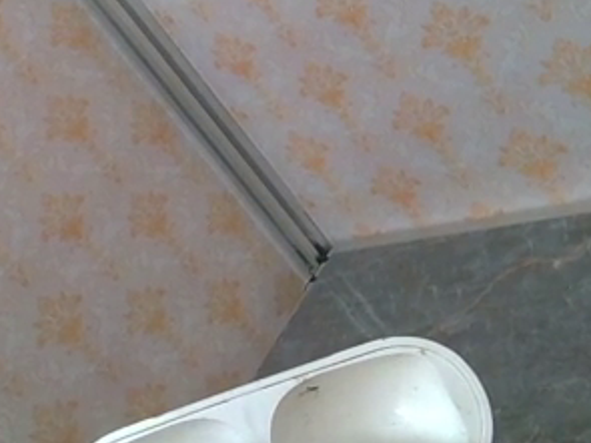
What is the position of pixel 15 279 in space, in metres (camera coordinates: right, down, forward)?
(-0.248, 0.052, 0.666)

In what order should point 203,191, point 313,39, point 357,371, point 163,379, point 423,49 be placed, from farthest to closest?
1. point 203,191
2. point 163,379
3. point 313,39
4. point 423,49
5. point 357,371

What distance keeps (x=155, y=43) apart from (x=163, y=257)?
216 mm

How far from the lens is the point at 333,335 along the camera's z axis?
70.8 centimetres

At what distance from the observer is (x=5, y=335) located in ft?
2.143

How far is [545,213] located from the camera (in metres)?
0.677

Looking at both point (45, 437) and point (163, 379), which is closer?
point (45, 437)

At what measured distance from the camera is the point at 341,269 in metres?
0.790

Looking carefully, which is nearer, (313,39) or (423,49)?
(423,49)

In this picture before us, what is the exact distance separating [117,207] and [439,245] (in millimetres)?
303

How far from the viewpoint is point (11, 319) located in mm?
659

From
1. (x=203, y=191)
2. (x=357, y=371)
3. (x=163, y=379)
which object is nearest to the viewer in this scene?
(x=357, y=371)

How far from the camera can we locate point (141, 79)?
2.583 feet

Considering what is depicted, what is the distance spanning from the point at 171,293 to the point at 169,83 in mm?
214

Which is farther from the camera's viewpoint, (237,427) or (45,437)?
(45,437)

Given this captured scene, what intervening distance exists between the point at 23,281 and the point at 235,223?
0.253m

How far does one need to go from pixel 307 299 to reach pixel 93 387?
0.739 feet

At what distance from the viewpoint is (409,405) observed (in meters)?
0.108

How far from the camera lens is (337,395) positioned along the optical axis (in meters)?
0.110

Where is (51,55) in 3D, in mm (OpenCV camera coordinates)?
(-233, -159, 723)

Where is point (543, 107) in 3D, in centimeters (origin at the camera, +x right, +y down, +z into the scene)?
(19.0, -8.9, 63.6)

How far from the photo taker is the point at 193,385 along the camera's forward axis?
778 mm

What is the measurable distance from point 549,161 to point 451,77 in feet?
0.345
